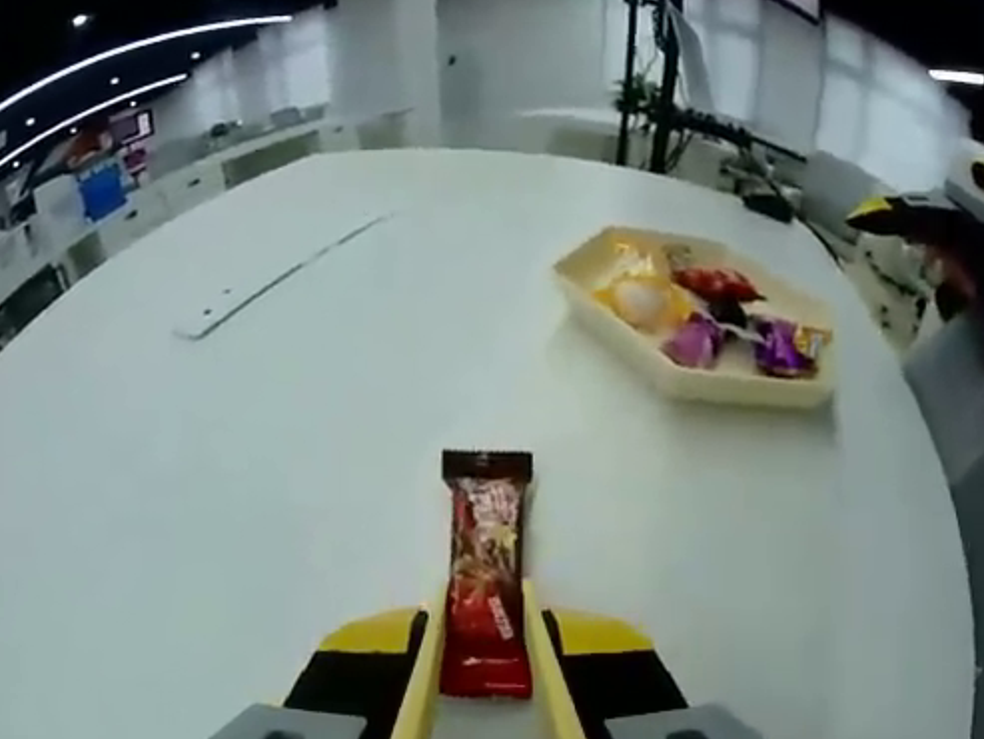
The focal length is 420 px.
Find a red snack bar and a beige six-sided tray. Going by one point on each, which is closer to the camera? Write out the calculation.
Red snack bar: pixel (490, 558), depth ≈ 14.8 cm
Beige six-sided tray: pixel (605, 248), depth ≈ 30.2 cm
Comparison: 14.8 < 30.2
Closer to the camera: red snack bar
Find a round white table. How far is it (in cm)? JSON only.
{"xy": [166, 518], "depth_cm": 16.6}
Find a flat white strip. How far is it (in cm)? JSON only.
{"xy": [278, 278], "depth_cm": 33.5}
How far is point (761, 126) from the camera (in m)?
2.606
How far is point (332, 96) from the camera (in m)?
3.258
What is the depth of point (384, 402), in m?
0.218
